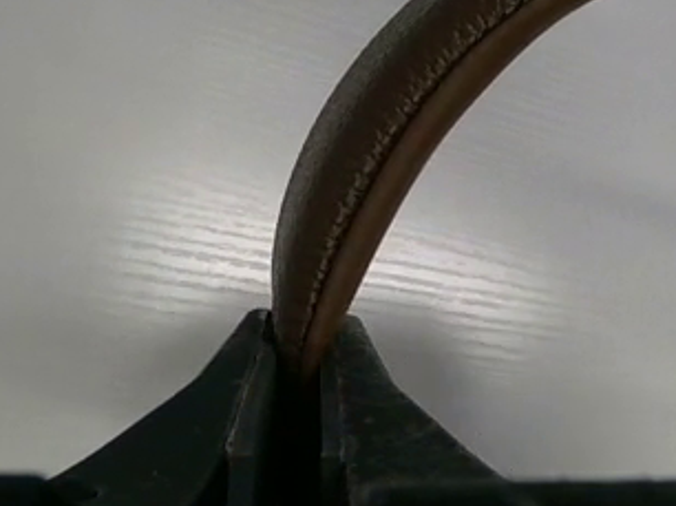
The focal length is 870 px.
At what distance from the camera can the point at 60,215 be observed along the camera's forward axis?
0.263m

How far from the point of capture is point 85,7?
0.925 ft

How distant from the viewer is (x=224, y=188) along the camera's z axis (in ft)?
0.927

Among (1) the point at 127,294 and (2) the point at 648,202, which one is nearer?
(1) the point at 127,294

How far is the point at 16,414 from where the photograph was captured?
24.4cm

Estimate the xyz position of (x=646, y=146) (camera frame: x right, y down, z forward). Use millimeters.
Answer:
(124, -43, 347)

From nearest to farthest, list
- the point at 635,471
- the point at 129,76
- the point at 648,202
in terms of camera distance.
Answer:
the point at 129,76, the point at 635,471, the point at 648,202

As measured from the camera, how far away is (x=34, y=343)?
9.87 inches

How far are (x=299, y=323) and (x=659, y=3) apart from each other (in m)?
0.312

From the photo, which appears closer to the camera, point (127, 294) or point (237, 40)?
point (127, 294)

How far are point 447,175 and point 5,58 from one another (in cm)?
15.4

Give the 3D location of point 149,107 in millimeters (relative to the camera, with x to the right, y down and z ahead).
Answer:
(-61, -48, 281)

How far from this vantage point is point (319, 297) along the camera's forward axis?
0.119 metres

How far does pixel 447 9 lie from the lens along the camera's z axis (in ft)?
0.375

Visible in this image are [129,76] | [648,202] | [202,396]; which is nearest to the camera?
[202,396]

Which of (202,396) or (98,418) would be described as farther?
(98,418)

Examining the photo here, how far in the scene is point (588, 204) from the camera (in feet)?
1.081

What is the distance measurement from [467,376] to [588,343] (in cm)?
5.2

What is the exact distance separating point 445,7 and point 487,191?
0.674 ft

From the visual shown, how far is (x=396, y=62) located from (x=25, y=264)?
0.572ft

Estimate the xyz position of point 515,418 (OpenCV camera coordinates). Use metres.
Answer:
(0.061, 0.056, 0.296)

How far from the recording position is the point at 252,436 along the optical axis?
3.62 inches

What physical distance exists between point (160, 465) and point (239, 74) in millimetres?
228
